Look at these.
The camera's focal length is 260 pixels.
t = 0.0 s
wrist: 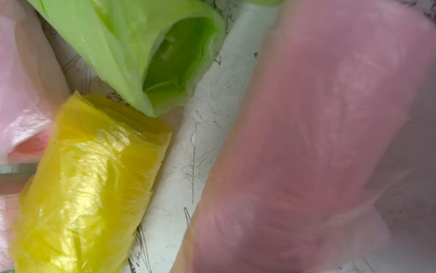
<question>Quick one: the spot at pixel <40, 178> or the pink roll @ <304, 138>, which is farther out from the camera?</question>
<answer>spot at pixel <40, 178></answer>
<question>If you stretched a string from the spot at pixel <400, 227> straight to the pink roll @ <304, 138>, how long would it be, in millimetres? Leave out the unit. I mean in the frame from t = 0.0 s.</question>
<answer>73</answer>
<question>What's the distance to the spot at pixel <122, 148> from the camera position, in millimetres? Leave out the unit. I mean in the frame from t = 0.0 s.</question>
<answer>114</answer>
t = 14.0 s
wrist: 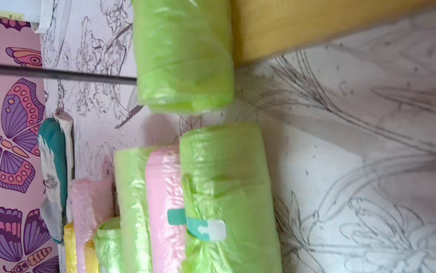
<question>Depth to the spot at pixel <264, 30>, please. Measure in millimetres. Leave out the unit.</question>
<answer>147</answer>
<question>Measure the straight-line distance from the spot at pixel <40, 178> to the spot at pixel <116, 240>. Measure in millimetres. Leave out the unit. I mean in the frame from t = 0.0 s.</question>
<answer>48</answer>
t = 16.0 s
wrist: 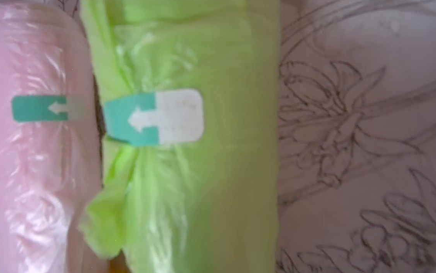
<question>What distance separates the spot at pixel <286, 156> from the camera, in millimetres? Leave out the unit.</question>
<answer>105</answer>
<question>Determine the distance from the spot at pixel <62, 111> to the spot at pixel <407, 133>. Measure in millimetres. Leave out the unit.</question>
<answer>131</answer>
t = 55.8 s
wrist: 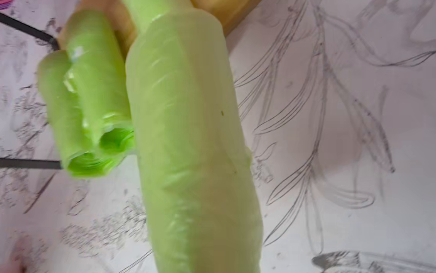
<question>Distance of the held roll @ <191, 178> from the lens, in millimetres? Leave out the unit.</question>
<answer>80</answer>
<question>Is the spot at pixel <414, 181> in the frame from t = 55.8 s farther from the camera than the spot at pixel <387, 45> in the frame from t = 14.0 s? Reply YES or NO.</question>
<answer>YES</answer>
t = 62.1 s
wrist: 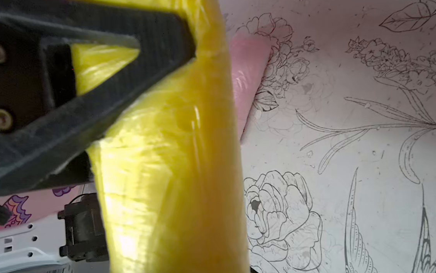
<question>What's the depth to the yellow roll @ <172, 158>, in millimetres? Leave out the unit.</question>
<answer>84</answer>
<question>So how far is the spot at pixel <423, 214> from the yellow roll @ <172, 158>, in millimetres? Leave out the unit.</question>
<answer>260</answer>
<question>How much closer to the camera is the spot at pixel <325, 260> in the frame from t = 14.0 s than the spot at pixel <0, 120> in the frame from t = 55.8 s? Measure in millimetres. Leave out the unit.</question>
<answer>320</answer>
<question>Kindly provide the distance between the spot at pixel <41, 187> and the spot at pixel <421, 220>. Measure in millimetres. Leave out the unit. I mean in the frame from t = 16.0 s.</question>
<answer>140</answer>
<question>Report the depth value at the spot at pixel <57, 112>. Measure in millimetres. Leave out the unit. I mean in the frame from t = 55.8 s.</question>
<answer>251</answer>
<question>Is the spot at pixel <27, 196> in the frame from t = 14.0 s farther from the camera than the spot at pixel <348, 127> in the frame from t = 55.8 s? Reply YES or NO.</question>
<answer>YES</answer>
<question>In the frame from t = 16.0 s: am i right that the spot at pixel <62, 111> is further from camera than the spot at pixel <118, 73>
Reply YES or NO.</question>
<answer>YES</answer>
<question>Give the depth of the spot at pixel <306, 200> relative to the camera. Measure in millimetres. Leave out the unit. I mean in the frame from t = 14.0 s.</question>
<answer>147</answer>
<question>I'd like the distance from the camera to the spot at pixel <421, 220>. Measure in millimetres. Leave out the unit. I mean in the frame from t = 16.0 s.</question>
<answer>89</answer>
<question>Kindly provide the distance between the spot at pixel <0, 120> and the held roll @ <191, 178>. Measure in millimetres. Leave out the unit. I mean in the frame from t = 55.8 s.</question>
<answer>549</answer>
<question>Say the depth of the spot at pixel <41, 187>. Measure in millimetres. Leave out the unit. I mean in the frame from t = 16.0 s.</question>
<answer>101</answer>
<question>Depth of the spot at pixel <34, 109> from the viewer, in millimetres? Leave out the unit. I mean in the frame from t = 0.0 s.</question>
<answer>128</answer>
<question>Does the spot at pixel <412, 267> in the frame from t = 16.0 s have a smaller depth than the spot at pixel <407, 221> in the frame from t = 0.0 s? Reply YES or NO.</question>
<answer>YES</answer>
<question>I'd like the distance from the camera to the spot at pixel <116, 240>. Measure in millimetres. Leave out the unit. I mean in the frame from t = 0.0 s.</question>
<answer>132</answer>
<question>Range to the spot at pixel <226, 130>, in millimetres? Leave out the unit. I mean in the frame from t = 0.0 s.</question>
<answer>134</answer>
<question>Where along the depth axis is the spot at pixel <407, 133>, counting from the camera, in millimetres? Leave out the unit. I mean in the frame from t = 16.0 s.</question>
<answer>90</answer>
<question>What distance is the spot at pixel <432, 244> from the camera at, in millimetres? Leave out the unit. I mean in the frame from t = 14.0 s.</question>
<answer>109</answer>
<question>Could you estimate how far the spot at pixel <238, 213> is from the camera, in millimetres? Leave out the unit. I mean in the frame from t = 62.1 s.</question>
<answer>91</answer>
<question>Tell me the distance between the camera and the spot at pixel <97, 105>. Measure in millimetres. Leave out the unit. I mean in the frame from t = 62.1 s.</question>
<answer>82</answer>
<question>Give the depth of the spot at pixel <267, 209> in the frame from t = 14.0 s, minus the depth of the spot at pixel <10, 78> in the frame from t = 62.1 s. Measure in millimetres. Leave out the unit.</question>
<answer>52</answer>
